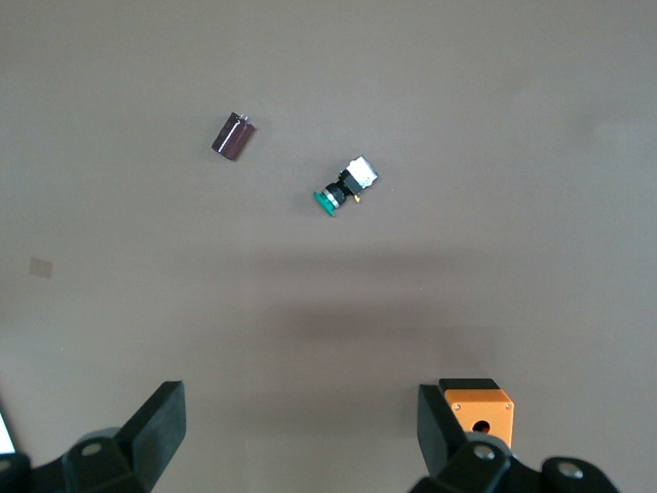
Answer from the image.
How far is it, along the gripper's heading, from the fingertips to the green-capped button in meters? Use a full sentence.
The approach-axis offset between the TCP and the green-capped button is 0.336 m.

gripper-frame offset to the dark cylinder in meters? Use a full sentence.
The hand-frame displacement from the fingertips to the dark cylinder is 0.103 m to the left, 0.159 m up and 0.338 m forward.

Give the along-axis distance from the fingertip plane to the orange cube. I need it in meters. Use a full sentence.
Along where the gripper points, the separation between its tips and the orange cube is 0.302 m.

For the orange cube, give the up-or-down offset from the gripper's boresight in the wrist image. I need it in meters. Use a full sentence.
The up/down move of the end effector in its own frame that lines it up with the orange cube is 0.174 m down.

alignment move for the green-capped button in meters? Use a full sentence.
Lining the jaws up with the green-capped button requires a translation of 0.031 m to the right and 0.094 m up.

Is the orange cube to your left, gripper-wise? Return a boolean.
False

